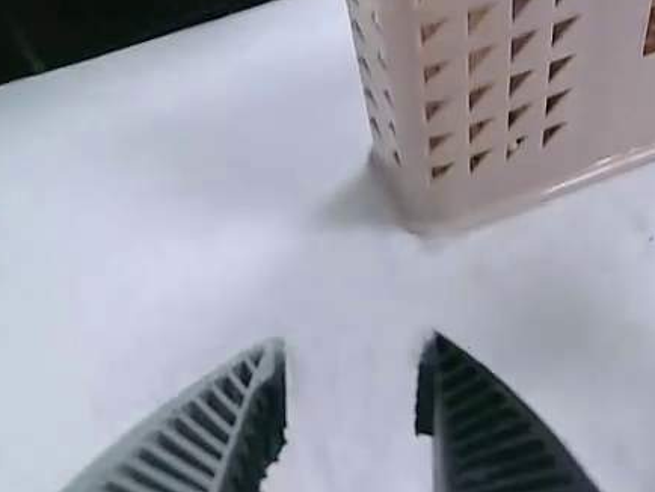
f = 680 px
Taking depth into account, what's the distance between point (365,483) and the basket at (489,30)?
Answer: 5.8 inches.
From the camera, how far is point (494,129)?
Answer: 9.9 inches.
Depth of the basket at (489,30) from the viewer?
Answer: 8.5 inches.
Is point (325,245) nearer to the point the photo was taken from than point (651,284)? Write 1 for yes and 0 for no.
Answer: 0
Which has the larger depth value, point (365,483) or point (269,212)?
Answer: Point (269,212).
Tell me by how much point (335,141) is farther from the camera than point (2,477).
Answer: 3.7 inches.
